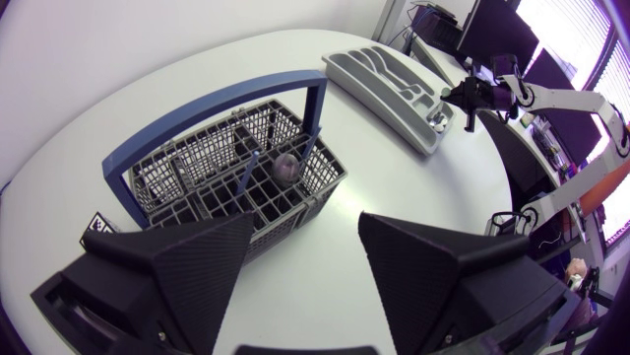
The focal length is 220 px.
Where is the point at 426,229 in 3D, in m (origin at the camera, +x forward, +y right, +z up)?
(0.064, 0.040, -0.022)

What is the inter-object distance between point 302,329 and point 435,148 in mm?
450

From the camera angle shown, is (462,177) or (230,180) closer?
(230,180)

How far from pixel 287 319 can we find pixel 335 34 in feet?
2.97

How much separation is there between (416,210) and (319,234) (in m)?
0.20

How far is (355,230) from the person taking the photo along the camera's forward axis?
33.9 centimetres

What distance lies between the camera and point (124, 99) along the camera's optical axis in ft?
1.31

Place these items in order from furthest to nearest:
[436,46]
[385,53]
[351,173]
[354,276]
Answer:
[436,46]
[385,53]
[351,173]
[354,276]

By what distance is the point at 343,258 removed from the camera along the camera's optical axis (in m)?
0.31

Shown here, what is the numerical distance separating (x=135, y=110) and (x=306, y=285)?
19.35 inches

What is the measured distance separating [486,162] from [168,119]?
30.38 inches

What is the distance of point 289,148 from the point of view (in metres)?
0.26

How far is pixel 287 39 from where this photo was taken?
67.1 cm

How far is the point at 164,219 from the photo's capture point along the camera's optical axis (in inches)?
6.95

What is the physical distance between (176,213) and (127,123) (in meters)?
0.34

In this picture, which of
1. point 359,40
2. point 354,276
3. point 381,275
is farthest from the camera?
point 359,40

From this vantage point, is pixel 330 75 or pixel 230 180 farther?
pixel 330 75

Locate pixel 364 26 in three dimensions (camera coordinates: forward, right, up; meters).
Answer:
(1.097, 0.343, 0.783)

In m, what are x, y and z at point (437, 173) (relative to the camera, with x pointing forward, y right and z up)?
(0.450, 0.304, -0.028)

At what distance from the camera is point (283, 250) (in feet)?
0.98

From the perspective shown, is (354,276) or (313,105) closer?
(313,105)

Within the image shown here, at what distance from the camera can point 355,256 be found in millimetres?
313

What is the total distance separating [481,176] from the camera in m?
0.49
